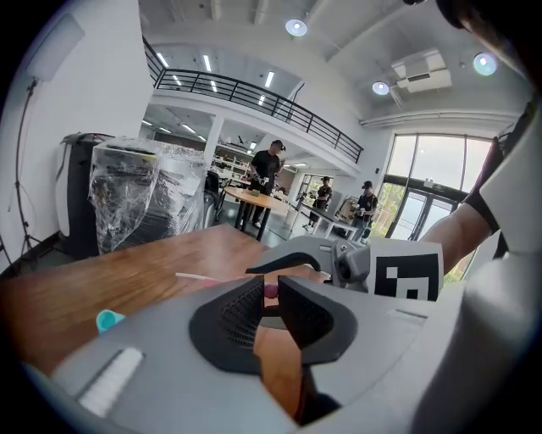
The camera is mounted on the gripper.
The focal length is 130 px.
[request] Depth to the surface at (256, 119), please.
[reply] Approximately 305.7 cm.
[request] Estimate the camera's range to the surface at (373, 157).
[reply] Looks like 359.3 cm.
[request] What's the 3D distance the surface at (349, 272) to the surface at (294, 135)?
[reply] I'd say 407.6 cm.
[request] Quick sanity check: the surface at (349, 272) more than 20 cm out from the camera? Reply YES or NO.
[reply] NO
